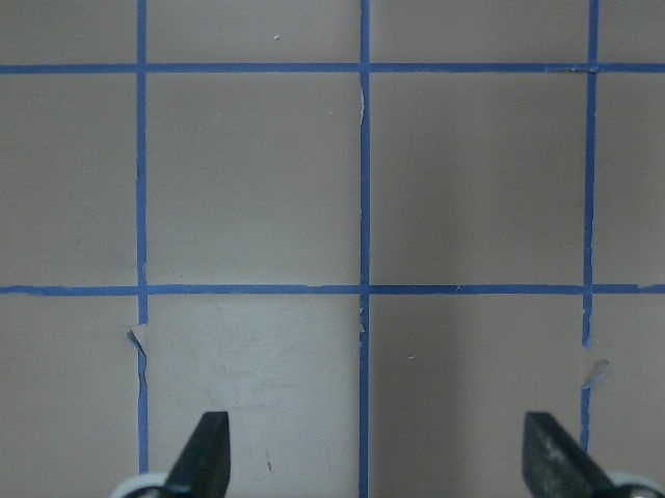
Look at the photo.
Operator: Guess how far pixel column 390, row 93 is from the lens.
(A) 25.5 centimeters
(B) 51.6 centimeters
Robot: (B) 51.6 centimeters
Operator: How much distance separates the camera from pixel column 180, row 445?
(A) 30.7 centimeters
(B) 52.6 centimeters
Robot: (B) 52.6 centimeters
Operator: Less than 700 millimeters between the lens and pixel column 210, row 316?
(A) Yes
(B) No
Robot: (A) Yes
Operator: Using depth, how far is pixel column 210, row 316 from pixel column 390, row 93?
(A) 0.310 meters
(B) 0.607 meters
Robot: (A) 0.310 meters
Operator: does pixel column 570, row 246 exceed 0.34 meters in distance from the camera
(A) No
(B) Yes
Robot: (B) Yes
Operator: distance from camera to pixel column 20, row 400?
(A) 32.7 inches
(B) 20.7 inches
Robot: (B) 20.7 inches
